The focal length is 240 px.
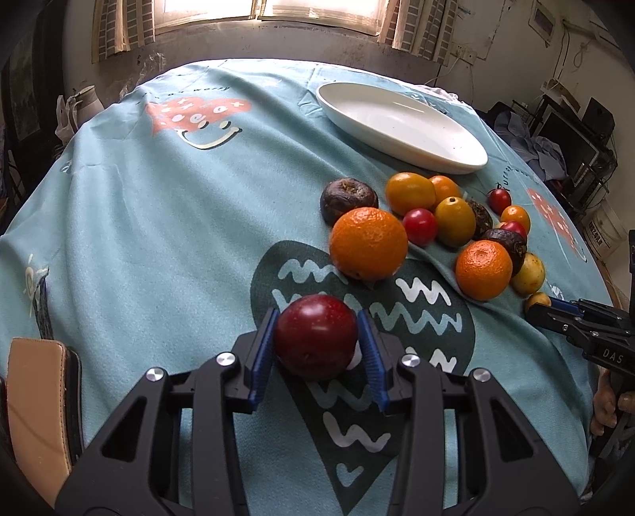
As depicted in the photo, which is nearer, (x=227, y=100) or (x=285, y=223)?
(x=285, y=223)

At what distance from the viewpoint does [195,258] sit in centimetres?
13.9

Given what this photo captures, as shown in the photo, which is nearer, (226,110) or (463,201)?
(463,201)

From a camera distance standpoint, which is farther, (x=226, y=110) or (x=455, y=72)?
(x=455, y=72)

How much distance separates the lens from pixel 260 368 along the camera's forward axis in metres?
0.079

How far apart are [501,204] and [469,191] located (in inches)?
1.75

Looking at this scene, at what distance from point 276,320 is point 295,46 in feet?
3.821

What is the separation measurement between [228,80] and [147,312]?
0.383 m

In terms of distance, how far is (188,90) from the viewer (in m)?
0.313

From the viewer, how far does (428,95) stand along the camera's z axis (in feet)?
1.737

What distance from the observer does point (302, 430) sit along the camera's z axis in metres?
0.093

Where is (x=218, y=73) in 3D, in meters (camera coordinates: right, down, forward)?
(-0.187, -0.336, 0.341)

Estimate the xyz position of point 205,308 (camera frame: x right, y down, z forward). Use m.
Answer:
(-0.061, 0.031, 0.122)

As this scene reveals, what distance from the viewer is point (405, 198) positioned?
0.587ft

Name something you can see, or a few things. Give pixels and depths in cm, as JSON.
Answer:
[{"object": "white oval plate", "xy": [401, 127], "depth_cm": 31.2}, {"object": "dark red round fruit", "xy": [315, 335], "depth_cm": 9.5}]

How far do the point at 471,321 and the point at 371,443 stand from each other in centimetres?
10.6

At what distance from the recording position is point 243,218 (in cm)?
16.4

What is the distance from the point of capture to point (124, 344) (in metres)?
0.088
